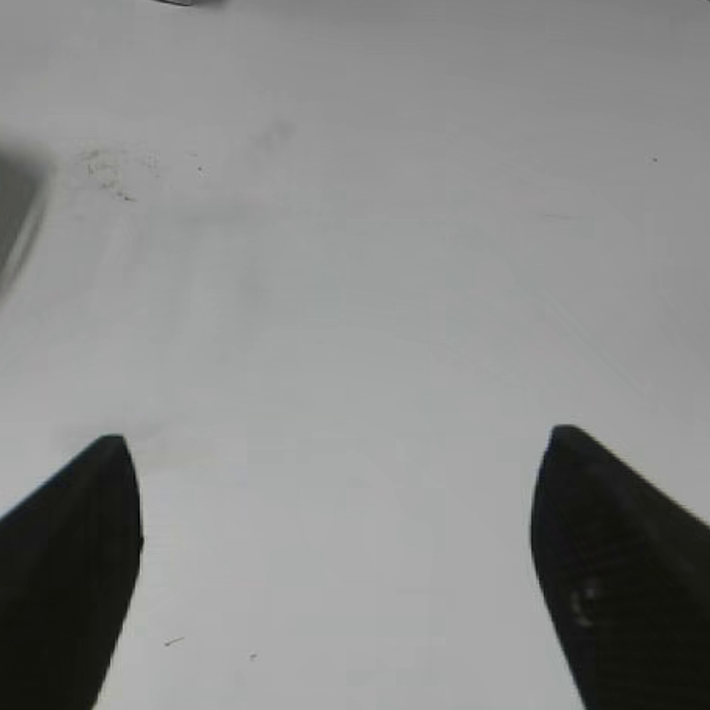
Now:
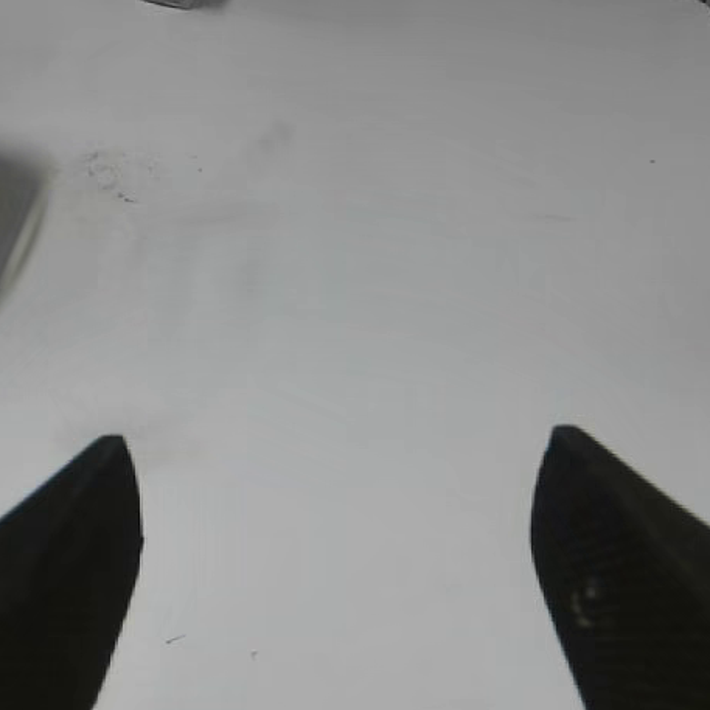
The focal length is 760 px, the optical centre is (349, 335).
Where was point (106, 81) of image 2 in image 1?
[106, 78]
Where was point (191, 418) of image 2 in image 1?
[191, 418]
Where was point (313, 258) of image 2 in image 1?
[313, 257]
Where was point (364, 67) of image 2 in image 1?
[365, 64]
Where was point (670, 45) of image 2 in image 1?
[673, 42]
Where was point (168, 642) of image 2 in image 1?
[167, 644]
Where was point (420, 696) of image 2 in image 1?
[419, 699]
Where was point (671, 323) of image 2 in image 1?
[674, 323]
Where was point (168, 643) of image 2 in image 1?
[167, 645]
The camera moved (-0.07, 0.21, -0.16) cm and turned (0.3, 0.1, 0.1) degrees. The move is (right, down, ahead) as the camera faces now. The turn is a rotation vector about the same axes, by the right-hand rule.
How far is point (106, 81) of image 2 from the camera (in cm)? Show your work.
Match in image 1: (106, 78)
Lens distortion: small
Without the rotation = (106, 78) rotated by (-0.3, -0.1, -0.1) degrees = (105, 83)
Parallax in y = 83 − 81 = 2 px, too small to triangulate
Depth ≈ 48.7 cm
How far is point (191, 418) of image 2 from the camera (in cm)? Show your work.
Match in image 1: (191, 418)
Lens distortion: small
Without the rotation = (191, 418) rotated by (-0.3, -0.1, -0.1) degrees = (190, 422)
Parallax in y = 422 − 418 = 4 px, too small to triangulate
Depth ≈ 34.1 cm
